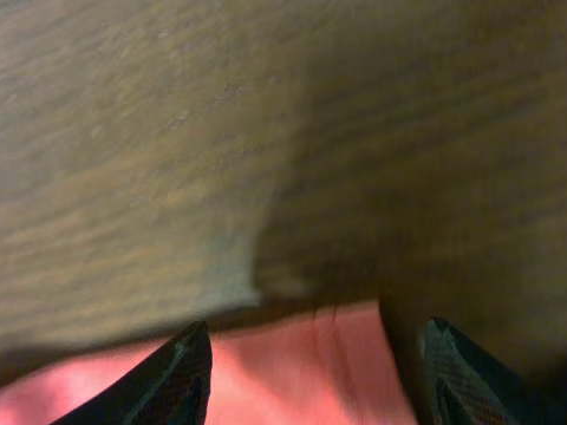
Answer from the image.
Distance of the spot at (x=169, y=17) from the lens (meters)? 0.12 m
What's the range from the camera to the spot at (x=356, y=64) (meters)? 0.10 m
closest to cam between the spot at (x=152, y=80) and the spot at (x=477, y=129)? the spot at (x=477, y=129)
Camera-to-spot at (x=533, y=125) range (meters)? 0.09 m
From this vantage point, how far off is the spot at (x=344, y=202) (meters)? 0.11 m
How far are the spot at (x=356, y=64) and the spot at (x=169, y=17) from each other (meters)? 0.06 m
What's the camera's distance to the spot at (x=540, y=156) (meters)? 0.09 m
